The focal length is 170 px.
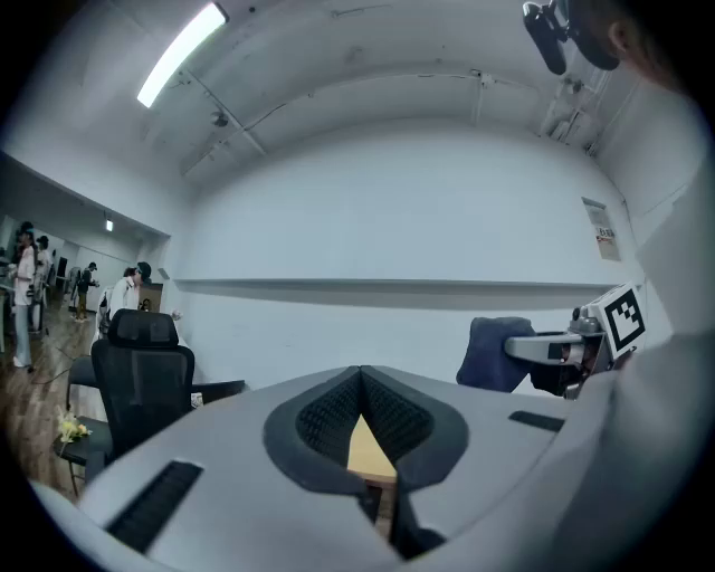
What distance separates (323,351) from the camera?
1.125m

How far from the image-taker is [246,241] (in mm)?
1334

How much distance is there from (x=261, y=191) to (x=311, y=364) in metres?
1.675

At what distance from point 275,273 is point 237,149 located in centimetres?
185.9

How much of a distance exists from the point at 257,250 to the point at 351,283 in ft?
2.756

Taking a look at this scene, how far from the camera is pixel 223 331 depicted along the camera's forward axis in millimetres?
1408

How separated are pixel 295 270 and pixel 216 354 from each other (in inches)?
53.40

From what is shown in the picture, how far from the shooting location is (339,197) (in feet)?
3.832

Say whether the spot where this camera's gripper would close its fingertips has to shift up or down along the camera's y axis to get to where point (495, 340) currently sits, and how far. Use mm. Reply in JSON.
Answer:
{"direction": "down", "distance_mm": 24}

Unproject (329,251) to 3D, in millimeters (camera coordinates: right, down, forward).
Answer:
(-189, -224, 1088)

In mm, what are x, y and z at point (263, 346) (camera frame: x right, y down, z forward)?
(-789, 509, 1256)

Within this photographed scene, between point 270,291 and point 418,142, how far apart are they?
1773mm

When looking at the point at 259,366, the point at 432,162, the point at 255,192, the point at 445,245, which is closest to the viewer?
the point at 445,245

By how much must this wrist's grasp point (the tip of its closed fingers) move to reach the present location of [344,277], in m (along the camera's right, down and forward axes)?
(-0.088, -0.104, 0.912)

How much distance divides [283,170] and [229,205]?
0.777 meters

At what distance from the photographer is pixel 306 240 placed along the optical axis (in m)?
1.154

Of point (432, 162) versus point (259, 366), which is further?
point (259, 366)

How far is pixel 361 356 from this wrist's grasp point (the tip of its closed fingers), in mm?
1029

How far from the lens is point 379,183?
1.108 meters

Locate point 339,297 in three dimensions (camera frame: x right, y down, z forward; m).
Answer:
(-0.131, 0.083, 1.174)

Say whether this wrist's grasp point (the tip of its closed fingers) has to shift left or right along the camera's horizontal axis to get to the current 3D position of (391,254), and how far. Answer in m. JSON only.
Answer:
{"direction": "right", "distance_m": 0.192}

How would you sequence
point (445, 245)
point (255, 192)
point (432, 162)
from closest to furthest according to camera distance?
point (445, 245) < point (432, 162) < point (255, 192)

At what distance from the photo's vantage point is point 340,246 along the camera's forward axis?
1075 mm

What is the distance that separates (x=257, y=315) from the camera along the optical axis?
52.30 inches

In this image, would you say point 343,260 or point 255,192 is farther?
point 255,192

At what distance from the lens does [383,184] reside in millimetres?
1097
